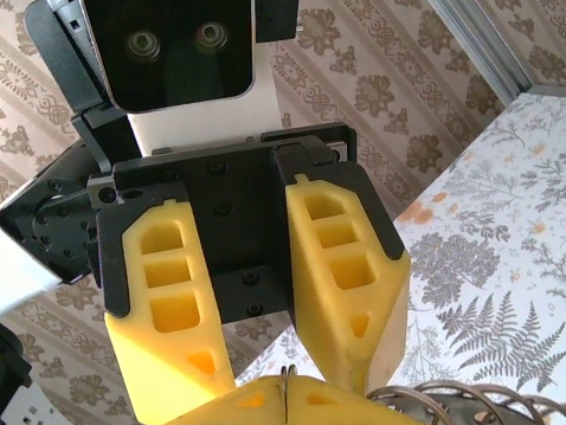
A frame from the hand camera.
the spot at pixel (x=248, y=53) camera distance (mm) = 131
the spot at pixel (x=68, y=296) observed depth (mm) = 751
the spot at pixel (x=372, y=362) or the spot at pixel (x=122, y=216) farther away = spot at pixel (x=122, y=216)
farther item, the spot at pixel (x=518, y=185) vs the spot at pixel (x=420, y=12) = spot at pixel (x=420, y=12)
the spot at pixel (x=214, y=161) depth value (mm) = 149
